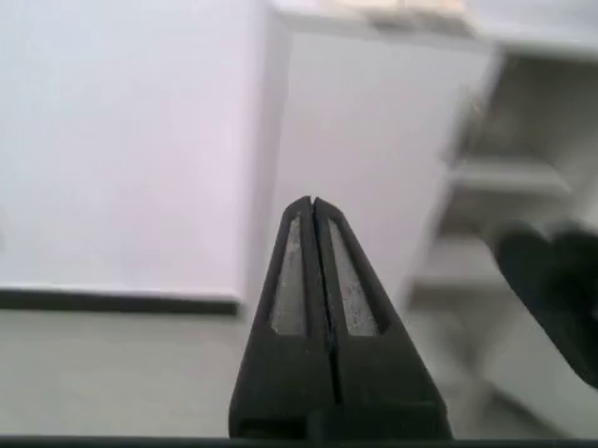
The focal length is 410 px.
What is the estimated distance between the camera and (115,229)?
769 mm

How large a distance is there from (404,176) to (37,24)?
0.558 meters

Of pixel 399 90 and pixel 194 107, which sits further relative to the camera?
pixel 194 107

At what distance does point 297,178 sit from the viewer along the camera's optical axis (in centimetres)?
46.8

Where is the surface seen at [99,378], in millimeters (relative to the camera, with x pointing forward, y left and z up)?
(772, 397, -307)

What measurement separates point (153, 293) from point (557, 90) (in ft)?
2.701

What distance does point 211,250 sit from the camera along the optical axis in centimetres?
82.6

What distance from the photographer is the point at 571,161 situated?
22.68 inches

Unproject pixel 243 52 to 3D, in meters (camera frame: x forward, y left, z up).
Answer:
(0.618, 0.086, 0.263)

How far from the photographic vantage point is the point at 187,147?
69.2 centimetres

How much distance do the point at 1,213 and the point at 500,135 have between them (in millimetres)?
923

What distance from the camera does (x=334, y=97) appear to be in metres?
0.418

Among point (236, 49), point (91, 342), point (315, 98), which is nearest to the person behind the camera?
point (315, 98)

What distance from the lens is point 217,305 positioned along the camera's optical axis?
0.907 m

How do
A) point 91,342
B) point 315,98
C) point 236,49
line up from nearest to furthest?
1. point 315,98
2. point 236,49
3. point 91,342

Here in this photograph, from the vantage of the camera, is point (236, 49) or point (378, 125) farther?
point (236, 49)

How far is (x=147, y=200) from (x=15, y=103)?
10.09 inches

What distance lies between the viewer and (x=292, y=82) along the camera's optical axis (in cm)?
40.2

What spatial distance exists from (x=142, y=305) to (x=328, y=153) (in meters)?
0.622

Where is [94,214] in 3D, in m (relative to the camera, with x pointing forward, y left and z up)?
(0.745, 0.390, 0.018)

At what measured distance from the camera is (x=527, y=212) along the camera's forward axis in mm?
653

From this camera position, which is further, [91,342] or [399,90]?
[91,342]

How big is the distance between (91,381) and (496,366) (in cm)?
76.7
